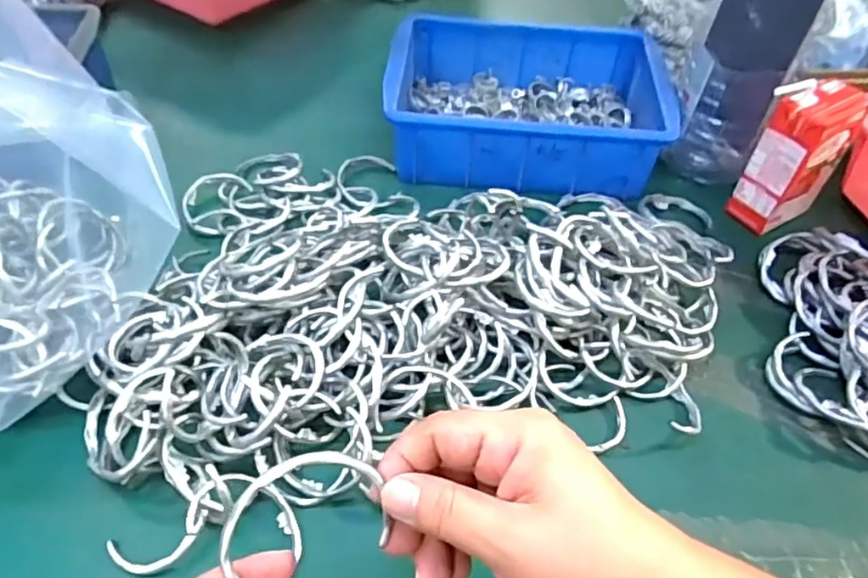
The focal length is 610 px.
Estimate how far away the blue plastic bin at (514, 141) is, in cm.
56.8
